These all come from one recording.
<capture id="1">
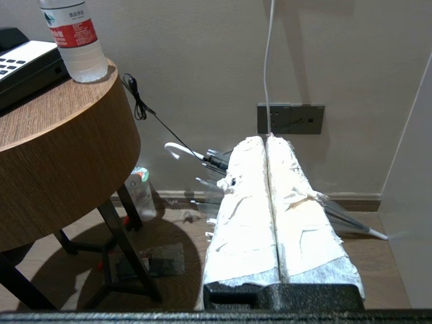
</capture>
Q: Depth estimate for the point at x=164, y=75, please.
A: About 75.1 cm from the camera.
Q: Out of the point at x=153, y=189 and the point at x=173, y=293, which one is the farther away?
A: The point at x=153, y=189, by depth.
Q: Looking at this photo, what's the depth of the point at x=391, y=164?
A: Close to 84.1 cm.
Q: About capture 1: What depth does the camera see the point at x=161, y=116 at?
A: Somewhere near 83.5 cm.
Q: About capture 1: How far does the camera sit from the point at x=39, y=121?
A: Roughly 43.9 cm from the viewpoint.
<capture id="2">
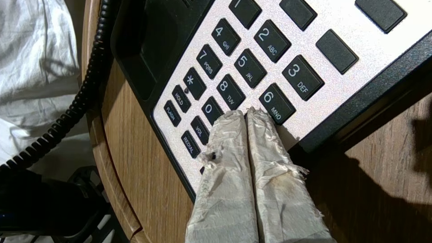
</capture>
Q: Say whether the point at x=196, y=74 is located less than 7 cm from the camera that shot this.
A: No
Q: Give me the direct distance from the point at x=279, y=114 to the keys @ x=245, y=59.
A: Straight line: 3.0 cm.
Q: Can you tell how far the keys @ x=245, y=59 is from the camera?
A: The camera is 13.0 cm from the keys @ x=245, y=59.
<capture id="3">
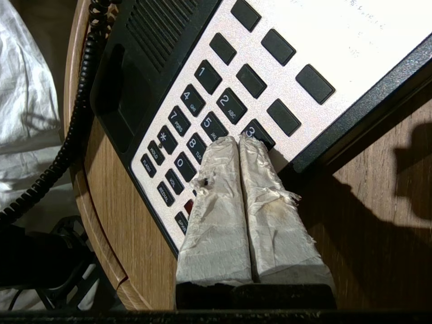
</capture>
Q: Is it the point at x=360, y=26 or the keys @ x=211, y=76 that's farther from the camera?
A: It would be the keys @ x=211, y=76.
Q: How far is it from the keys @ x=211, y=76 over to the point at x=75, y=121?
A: My estimate is 19.3 cm.
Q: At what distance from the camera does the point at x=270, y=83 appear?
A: Somewhere near 11.8 cm.
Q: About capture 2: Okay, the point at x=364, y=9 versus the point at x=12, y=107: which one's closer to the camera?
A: Should be the point at x=364, y=9.
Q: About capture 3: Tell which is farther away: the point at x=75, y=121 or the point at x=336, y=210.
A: The point at x=75, y=121 is the farther one.
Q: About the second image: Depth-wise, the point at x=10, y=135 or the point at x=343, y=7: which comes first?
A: The point at x=343, y=7 is nearer the lens.
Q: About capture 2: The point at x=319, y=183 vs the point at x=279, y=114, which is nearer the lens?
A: It's the point at x=279, y=114.
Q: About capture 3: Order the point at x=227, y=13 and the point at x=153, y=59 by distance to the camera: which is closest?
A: The point at x=227, y=13, by the look of it.
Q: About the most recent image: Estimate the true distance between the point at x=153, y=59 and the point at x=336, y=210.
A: I'd say 13.5 cm.
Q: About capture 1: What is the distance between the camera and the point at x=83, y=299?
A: Close to 85.1 cm.
